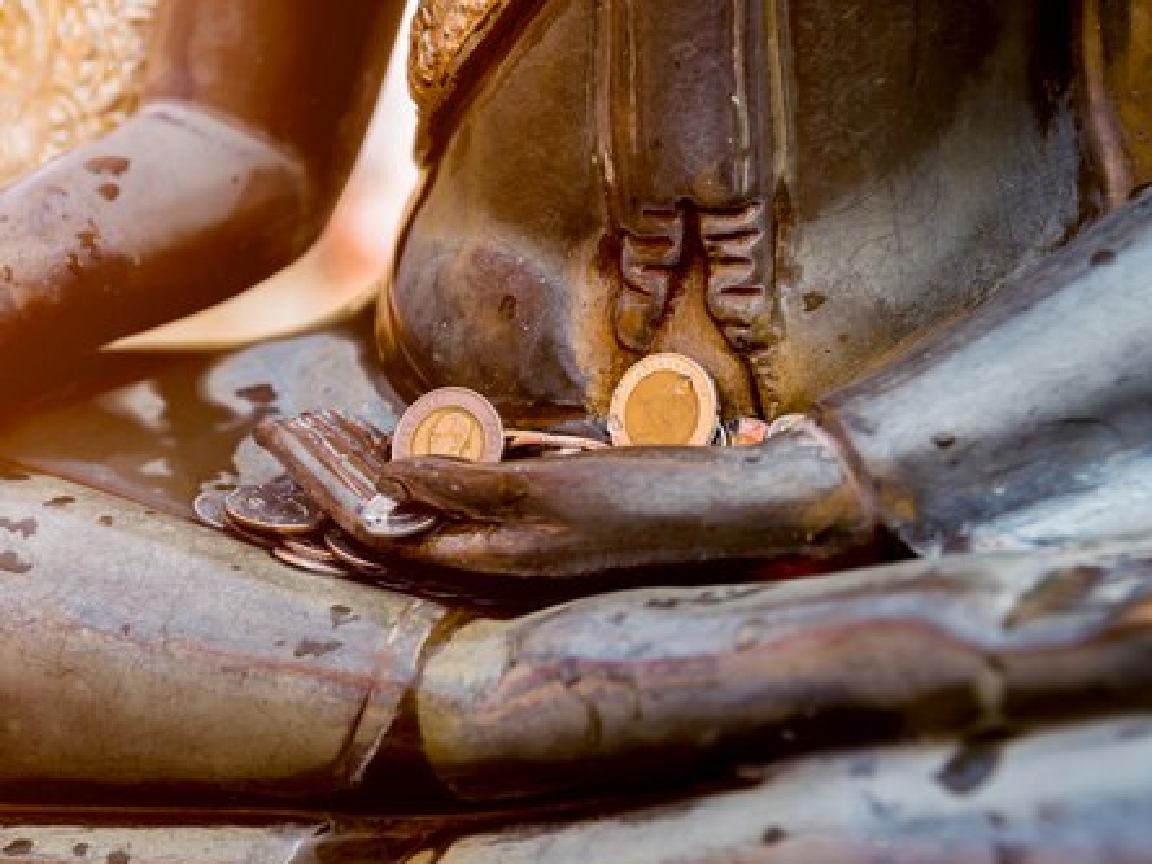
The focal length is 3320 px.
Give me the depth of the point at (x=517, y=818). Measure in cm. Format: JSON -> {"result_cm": 72.7}
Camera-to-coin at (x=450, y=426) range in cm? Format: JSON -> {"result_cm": 81.1}
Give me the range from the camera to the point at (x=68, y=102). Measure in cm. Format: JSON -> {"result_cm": 100.3}
